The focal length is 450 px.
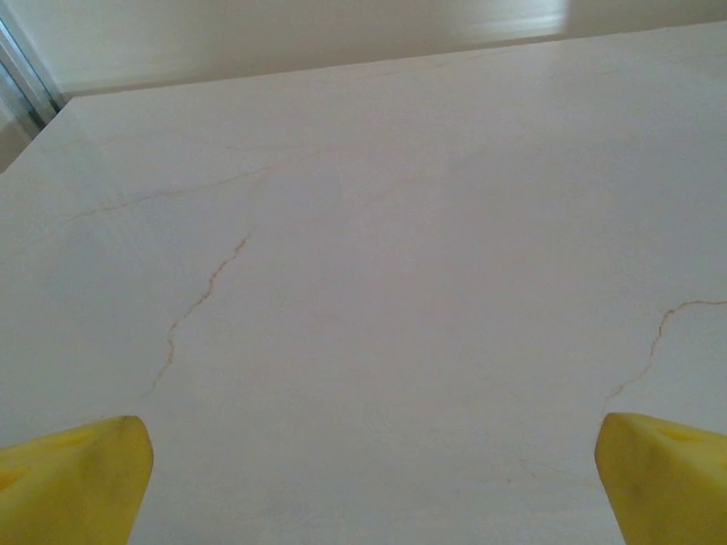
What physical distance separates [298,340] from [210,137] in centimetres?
20.8

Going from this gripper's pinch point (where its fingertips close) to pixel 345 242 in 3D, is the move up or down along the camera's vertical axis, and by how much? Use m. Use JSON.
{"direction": "up", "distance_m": 0.051}

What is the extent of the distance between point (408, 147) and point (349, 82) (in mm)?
116

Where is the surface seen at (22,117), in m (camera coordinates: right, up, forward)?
(-0.321, 0.145, 0.415)

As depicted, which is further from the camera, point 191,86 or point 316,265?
point 191,86

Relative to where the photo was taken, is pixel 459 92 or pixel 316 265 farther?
pixel 459 92

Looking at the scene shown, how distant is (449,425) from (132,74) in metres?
0.429

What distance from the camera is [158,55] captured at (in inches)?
15.95

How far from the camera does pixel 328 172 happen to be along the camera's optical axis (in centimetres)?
28.7

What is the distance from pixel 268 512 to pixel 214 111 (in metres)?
0.315

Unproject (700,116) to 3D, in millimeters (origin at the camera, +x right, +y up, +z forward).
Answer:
(215, 100, 283)

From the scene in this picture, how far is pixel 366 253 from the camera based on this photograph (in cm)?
23.2

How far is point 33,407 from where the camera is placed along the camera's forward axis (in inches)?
7.53

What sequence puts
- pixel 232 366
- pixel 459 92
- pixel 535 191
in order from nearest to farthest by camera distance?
1. pixel 232 366
2. pixel 535 191
3. pixel 459 92

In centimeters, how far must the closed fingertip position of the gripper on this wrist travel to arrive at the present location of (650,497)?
5.1

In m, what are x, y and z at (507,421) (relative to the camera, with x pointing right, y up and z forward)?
(0.053, -0.055, 0.164)

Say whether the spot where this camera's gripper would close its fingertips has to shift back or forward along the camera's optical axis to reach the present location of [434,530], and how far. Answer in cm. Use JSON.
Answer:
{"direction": "forward", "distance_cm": 4.9}

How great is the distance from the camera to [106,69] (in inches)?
16.26

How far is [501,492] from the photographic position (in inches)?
5.83

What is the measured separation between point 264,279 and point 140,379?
7.2cm

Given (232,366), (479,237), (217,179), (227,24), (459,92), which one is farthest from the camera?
(227,24)

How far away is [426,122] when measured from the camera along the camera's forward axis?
12.44 inches

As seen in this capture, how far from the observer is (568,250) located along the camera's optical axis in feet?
0.715

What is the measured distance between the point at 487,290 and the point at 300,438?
0.105 m

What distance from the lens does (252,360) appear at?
19.5cm

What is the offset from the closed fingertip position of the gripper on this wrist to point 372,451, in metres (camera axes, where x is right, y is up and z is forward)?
(0.001, -0.031, 0.069)

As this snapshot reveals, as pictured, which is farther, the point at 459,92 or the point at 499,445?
the point at 459,92
